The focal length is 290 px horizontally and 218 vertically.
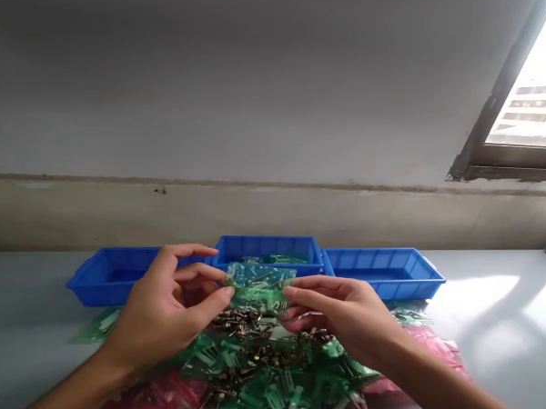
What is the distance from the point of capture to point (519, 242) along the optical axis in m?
0.562

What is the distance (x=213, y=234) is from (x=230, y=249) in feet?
0.443

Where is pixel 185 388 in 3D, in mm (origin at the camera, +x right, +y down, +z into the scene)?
(-76, 209, 223)

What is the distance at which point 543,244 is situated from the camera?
0.550 metres

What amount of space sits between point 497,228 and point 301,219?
0.406 meters

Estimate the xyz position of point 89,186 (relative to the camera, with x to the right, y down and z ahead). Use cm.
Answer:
(-30.4, -3.6, 51.7)

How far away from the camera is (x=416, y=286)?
334mm

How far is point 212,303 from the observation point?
220mm

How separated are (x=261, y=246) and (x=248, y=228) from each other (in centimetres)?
11.2

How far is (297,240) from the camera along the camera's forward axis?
44.7 cm

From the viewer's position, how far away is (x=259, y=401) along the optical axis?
0.681 ft

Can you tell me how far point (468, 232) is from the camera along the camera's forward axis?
0.563m

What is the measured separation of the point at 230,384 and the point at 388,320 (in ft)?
0.510

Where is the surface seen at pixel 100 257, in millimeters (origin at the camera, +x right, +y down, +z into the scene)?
(-225, 93, 383)

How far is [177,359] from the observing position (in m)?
0.250

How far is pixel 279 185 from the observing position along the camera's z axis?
521 millimetres

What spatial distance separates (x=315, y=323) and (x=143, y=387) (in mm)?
166
